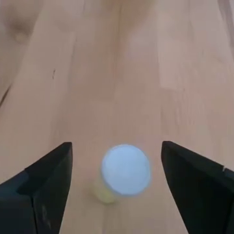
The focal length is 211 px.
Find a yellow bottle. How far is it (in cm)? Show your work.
Position in the image: (123, 172)
Endpoints: (112, 148), (127, 196)
Size in pixels = sqrt((127 - 112)^2 + (196 - 148)^2) = 50 px
Actual size ≈ 2.5 cm
Distance from the camera = focal length * actual size / size in pixels = 211 * 2.5 / 50 = 10.6 cm
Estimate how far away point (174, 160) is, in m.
0.094
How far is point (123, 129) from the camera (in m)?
0.187
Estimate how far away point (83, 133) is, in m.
0.180
